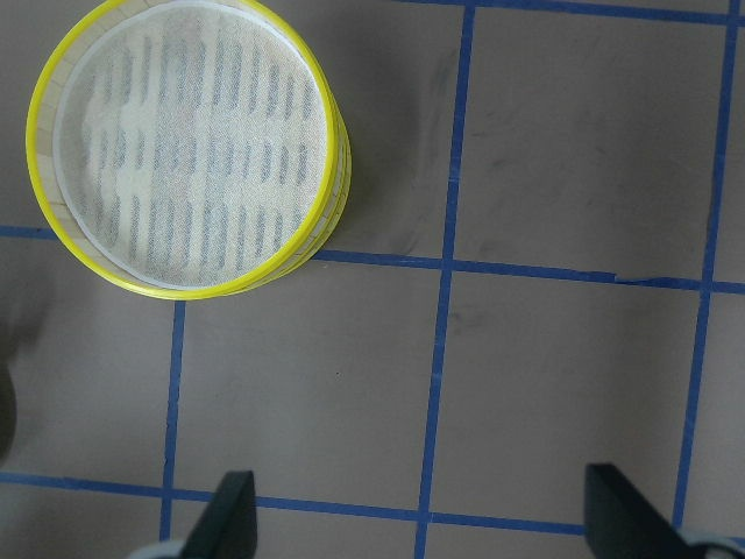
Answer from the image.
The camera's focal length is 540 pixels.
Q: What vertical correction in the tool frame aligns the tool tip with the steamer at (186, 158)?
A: 5.0 inches up.
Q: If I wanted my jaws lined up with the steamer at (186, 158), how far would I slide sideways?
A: 6.1 inches left.
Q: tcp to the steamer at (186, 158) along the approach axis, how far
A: 10.3 inches.
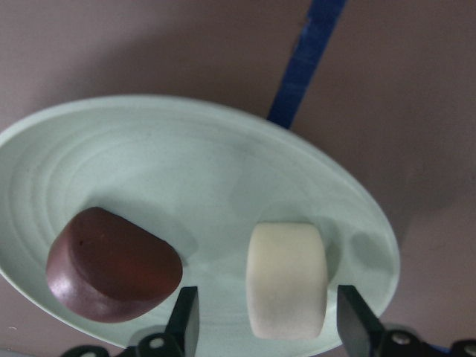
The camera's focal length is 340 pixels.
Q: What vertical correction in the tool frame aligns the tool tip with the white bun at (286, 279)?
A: 0.7 inches up.
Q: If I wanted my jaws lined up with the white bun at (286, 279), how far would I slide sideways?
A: 0.3 inches right.
